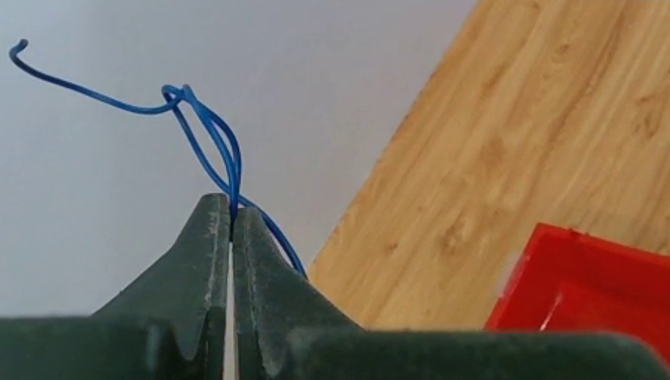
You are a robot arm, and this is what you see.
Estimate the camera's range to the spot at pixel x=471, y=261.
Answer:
Approx. 0.723 meters.
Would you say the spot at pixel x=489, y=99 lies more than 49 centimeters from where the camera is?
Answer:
Yes.
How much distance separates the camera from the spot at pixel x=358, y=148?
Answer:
Approx. 0.830 meters.
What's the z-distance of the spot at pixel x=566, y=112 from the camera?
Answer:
Approx. 0.763 meters.
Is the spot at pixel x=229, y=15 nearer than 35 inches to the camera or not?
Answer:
Yes.
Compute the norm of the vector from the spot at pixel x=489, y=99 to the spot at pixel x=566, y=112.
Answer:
Approx. 0.095 meters.
